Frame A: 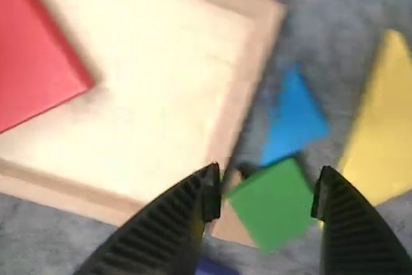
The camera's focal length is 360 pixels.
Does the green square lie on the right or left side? Right
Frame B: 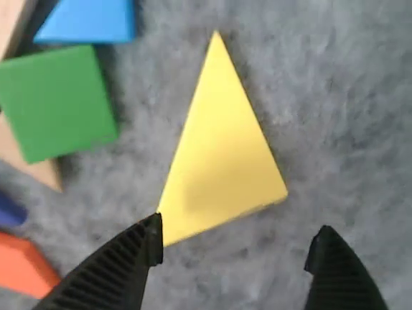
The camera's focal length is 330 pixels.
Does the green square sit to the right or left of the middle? Left
